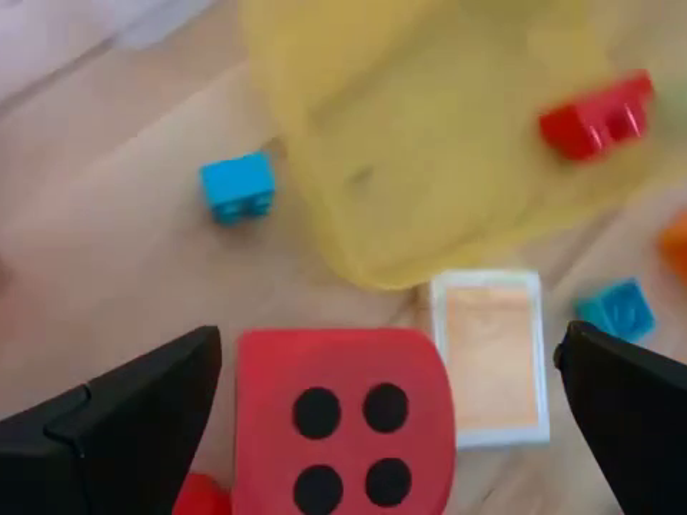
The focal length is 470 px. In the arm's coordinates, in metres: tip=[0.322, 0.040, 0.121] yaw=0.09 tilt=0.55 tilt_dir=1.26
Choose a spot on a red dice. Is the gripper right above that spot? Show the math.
Red dice: pixel (345, 412)
Spot straight below the gripper: (340, 340)
Gap right in the image: about 0.000 m
Gap up in the image: about -0.024 m
Image right, in the arm's axes = (cos(yaw), sin(yaw)) = (cos(0.09), sin(0.09)) = (0.996, 0.090)
Image up, in the arm's axes = (-sin(yaw), cos(yaw)) = (-0.090, 0.996)
Move = gap right * image right + gap up * image up = 0.000 * (0.996, 0.090) + (-0.024) * (-0.090, 0.996) = (0.002, -0.024) m
New position = tip + move = (0.322, 0.040) + (0.002, -0.024) = (0.324, 0.016) m
Distance to move = sqrt(0.002^2 + (-0.024)^2) = 0.024 m
Lined up (within 0.02 m)? 0.024 >= 0.02, so no
